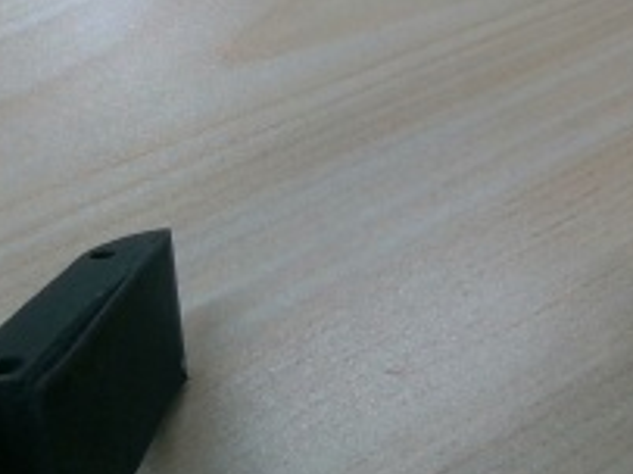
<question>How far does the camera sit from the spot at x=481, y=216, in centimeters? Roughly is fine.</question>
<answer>The camera is 11 cm from the spot at x=481, y=216.</answer>
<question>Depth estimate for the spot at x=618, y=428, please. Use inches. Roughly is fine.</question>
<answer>That's 4 in.</answer>
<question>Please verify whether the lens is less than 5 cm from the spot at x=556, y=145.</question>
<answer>nope</answer>
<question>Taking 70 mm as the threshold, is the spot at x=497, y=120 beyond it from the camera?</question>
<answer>yep</answer>
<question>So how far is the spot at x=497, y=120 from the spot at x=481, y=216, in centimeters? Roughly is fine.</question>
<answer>approx 2 cm</answer>
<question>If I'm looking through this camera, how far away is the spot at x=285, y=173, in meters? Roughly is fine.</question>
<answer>About 0.12 m.</answer>
